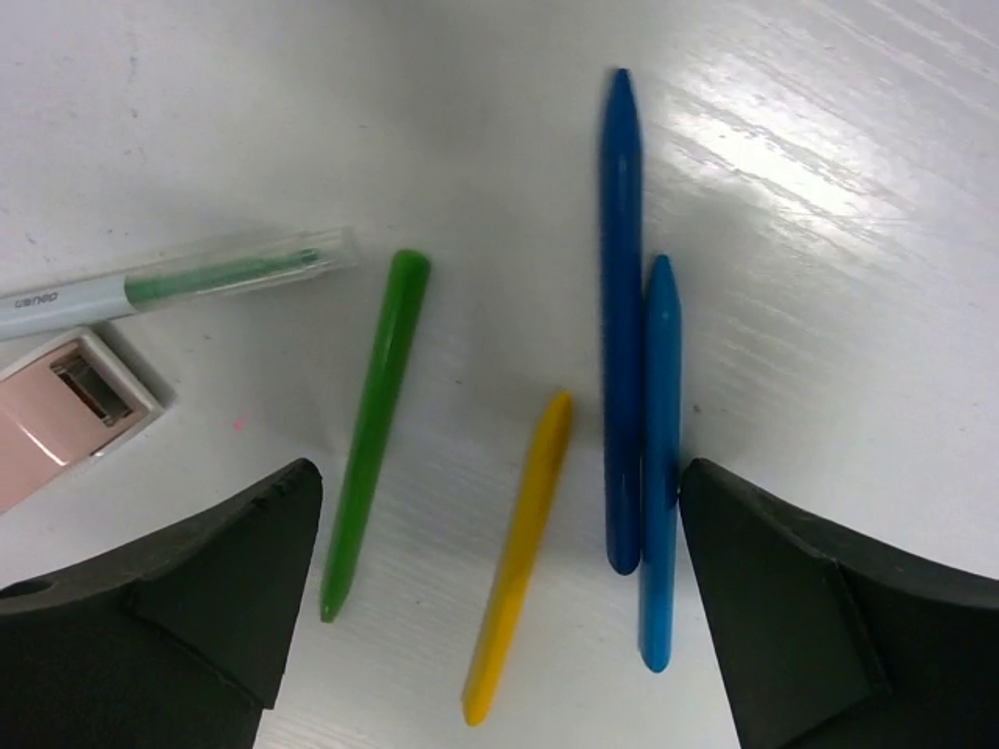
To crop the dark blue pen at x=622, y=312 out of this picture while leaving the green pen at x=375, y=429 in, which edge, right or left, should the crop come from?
Right
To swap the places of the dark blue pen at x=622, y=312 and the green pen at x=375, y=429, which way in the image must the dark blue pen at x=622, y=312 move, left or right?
Left
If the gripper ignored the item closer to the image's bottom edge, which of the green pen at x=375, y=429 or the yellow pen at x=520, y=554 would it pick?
The green pen
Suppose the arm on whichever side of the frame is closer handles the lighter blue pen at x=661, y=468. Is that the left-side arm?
No
